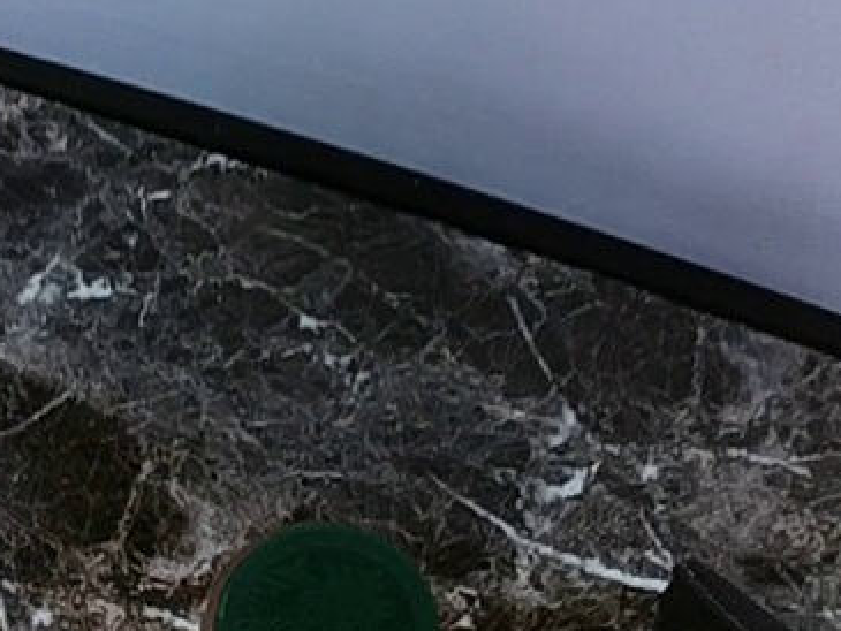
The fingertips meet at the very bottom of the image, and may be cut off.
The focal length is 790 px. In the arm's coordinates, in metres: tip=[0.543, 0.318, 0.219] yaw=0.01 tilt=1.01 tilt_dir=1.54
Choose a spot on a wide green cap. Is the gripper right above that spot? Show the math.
Wide green cap: pixel (328, 613)
Where the gripper would land: (313, 628)
Offset right in the picture ≈ 0.002 m
Offset up in the picture ≈ 0.003 m
Picture right, in the arm's axes = (cos(yaw), sin(yaw)) = (cos(0.01), sin(0.01)) = (1.000, 0.010)
Picture up, in the arm's axes = (-sin(yaw), cos(yaw)) = (-0.010, 1.000)
Move = offset right × picture right + offset up × picture up = 0.002 × (1.000, 0.010) + 0.003 × (-0.010, 1.000) = (0.002, 0.003) m
New position = tip + move = (0.543, 0.318) + (0.002, 0.003) = (0.545, 0.321) m
Distance to move = √(0.002² + 0.003²) = 0.004 m
Lined up (within 0.02 m)? 0.004 < 0.02, so yes
